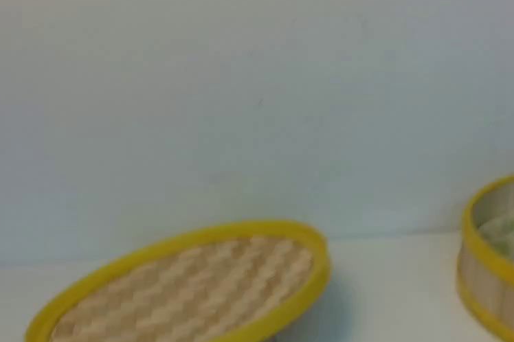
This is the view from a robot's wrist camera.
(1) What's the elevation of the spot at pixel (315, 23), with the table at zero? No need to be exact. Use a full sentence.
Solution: Measured up from the table, the spot at pixel (315, 23) is at 21 cm.
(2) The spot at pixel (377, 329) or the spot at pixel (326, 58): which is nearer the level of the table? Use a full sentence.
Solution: The one that's lower is the spot at pixel (377, 329).
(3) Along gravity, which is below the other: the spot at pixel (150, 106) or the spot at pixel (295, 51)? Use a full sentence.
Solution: The one that's lower is the spot at pixel (150, 106).
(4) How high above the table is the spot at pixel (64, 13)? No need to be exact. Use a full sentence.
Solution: The spot at pixel (64, 13) is 23 cm above the table.
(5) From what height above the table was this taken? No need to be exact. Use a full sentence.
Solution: The camera is 32 cm above the table.
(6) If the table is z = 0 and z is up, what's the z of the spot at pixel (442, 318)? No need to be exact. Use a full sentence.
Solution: Measured up from the table, the spot at pixel (442, 318) is at 0 cm.
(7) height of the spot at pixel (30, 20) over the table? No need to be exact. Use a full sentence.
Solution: Measured up from the table, the spot at pixel (30, 20) is at 23 cm.
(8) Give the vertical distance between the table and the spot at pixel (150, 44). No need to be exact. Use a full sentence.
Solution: The spot at pixel (150, 44) is 20 cm above the table.
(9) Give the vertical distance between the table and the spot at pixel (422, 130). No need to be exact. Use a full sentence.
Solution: Measured up from the table, the spot at pixel (422, 130) is at 11 cm.
